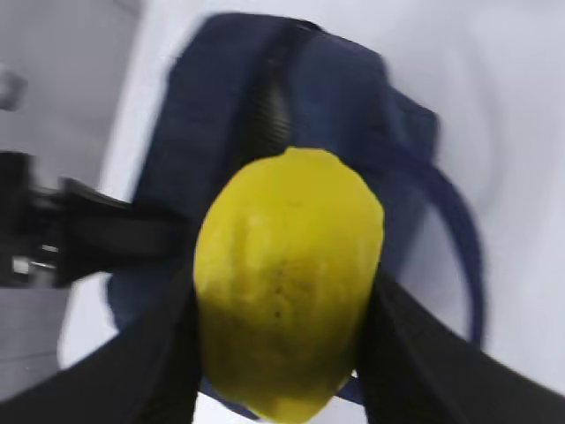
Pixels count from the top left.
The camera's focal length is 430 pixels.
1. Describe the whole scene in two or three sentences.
A rounded, bright yellow object is held up close to the camera between dark gripper fingers. Behind it, out of focus, is a dark blue fabric item with a strap or handle, resting on a pale surface. Another dark, jointed shape, perhaps a second gripper, reaches in from the left.
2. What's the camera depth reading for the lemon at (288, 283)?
89 millimeters
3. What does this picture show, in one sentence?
It shows a close-up of a smooth yellow object in a gripper, above a blurry navy fabric item on a light surface.
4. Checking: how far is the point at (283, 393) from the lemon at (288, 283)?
28 millimeters
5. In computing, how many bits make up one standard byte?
Eight
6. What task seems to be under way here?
Probably putting a yellow object into a bag
